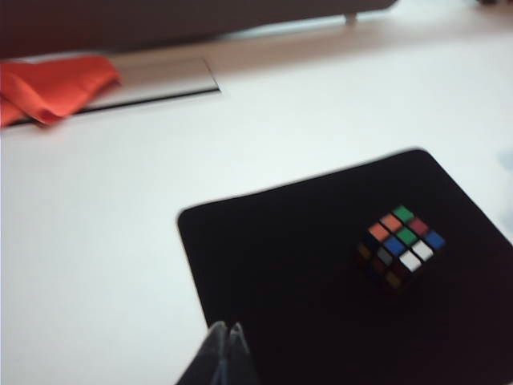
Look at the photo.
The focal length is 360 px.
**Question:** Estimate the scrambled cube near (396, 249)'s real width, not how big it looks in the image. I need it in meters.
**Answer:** 0.076 meters

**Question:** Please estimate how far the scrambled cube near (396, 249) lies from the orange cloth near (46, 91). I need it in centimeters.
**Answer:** 50.1 centimeters

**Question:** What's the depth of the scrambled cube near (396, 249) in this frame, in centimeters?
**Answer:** 34.9 centimeters

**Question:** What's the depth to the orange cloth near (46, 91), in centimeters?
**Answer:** 51.3 centimeters

